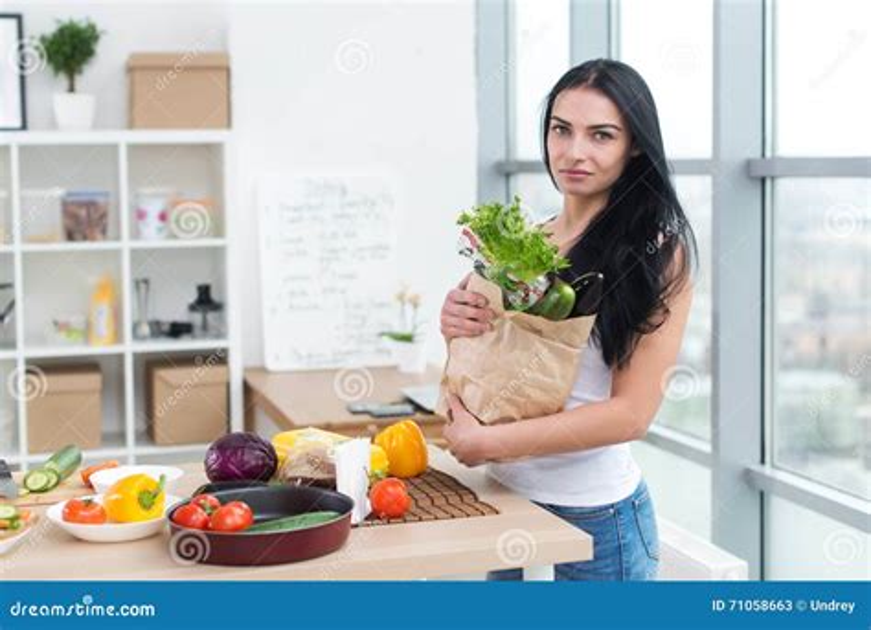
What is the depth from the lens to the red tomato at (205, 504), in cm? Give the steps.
Edges: (196, 495), (216, 510)
Actual size across the line of sight ≈ 3.9 cm
Size in pixels = √((216 - 196)² + (510 - 495)²) = 25 px
Focal length ≈ 1310 px
Distance from the camera = focal length · actual size / size in pixels = 1310 · 3.9 / 25 = 204.4 cm
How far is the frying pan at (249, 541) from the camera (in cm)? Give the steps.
Edges: (169, 532), (350, 518)
Actual size across the line of sight ≈ 27.3 cm
Size in pixels = √((350 - 169)² + (532 - 518)²) = 182 px
Distance from the camera = focal length · actual size / size in pixels = 1310 · 27.3 / 182 = 196.5 cm
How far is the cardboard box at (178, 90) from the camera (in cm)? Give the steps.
Edges: (128, 90), (230, 90)
Actual size across the line of sight ≈ 35.5 cm
Size in pixels = 230 - 128 = 102 px
Distance from the camera = focal length · actual size / size in pixels = 1310 · 35.5 / 102 = 455.9 cm
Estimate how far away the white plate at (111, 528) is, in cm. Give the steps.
Edges: (46, 511), (175, 503)
Actual size across the line of sight ≈ 20.8 cm
Size in pixels = √((175 - 46)² + (511 - 503)²) = 129 px
Distance from the camera = focal length · actual size / size in pixels = 1310 · 20.8 / 129 = 211.2 cm
